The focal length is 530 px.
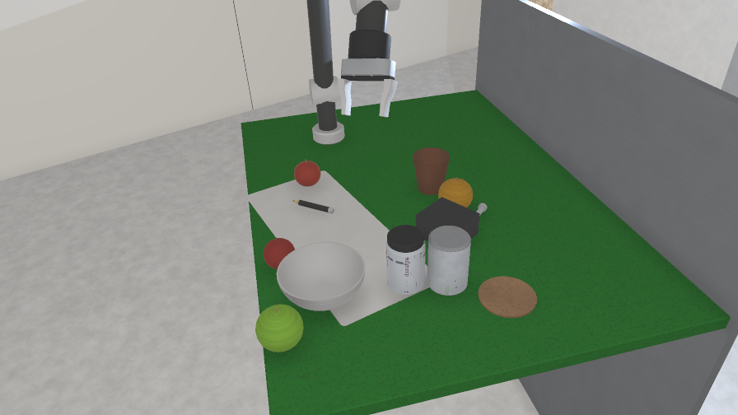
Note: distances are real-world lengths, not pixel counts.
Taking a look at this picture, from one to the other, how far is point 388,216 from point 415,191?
4.67 inches

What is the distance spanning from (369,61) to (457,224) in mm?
376

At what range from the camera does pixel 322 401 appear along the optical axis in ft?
2.594

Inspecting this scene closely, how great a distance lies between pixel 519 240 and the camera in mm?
1088

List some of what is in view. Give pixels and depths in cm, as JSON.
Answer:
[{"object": "can", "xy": [448, 260], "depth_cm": 91.0}, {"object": "cup", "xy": [431, 173], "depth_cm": 119.8}, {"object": "coaster", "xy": [507, 296], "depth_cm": 94.8}, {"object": "bowl", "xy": [321, 275], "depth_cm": 101.2}]

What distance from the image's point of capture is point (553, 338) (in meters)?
0.870

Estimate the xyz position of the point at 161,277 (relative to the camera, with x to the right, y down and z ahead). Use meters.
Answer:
(-0.927, 0.310, 2.357)

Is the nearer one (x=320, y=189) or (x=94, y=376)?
(x=320, y=189)

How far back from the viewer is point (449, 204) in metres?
1.112

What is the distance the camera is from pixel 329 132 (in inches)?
57.62

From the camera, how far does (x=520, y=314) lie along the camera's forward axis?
0.911 meters

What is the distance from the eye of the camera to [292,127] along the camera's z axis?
158.1 cm

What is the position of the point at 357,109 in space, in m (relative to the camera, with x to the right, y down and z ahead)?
(-0.035, -0.307, 1.664)

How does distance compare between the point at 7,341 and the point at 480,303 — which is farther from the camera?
the point at 7,341

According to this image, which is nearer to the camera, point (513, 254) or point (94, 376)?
point (513, 254)

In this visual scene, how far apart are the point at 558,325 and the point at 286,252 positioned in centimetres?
50.6

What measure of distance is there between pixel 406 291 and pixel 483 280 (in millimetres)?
152

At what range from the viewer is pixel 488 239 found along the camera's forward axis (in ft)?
3.591
